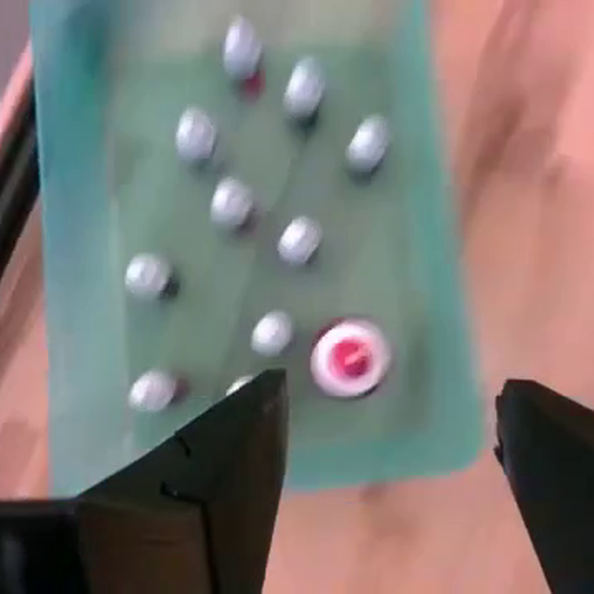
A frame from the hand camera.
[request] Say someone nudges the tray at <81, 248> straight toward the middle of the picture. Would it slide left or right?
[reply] right
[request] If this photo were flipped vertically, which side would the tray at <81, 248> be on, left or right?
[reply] left
